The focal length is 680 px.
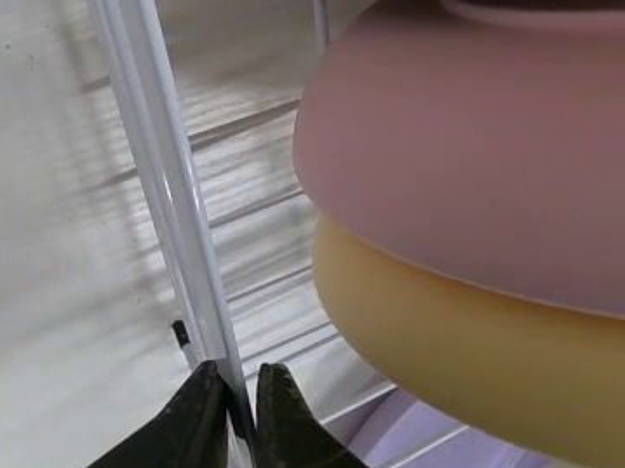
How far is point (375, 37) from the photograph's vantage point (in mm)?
157

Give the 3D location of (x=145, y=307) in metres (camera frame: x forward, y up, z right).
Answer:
(0.242, -0.026, -0.061)

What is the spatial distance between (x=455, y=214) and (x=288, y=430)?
4.5cm

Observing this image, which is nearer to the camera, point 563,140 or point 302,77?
point 563,140

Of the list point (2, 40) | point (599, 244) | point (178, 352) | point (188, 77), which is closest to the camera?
point (599, 244)

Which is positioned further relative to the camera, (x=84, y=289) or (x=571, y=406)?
(x=84, y=289)

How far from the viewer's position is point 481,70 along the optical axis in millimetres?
126

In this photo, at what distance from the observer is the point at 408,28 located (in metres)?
0.151

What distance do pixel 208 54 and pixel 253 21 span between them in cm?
1.8

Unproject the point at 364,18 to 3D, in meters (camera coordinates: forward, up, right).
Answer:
(0.171, 0.052, 0.012)

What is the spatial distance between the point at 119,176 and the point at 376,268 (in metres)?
0.113

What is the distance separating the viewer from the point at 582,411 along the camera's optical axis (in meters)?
0.105

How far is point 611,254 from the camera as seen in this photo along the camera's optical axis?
0.097 m

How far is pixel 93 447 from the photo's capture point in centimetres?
25.9

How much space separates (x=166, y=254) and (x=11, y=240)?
4.9cm

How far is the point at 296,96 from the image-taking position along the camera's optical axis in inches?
9.34

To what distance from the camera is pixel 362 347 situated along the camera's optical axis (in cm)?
13.6

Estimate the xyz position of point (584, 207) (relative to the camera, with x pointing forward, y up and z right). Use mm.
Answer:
(101, 4, 39)

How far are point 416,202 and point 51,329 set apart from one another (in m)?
0.155

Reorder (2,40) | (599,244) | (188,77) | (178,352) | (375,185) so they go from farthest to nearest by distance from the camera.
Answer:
(178,352), (188,77), (2,40), (375,185), (599,244)

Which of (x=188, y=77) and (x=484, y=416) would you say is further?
(x=188, y=77)

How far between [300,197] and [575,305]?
0.165 metres

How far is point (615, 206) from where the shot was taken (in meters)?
0.098
